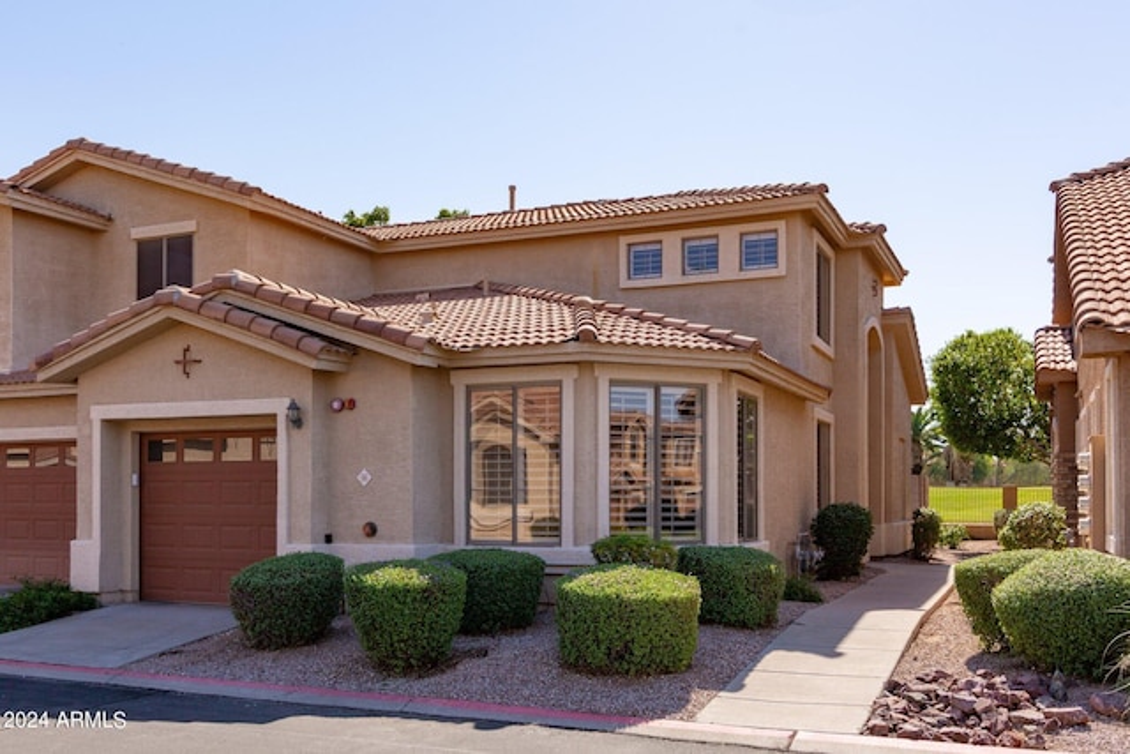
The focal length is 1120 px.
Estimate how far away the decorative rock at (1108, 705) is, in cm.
892.2
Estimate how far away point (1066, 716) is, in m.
8.711
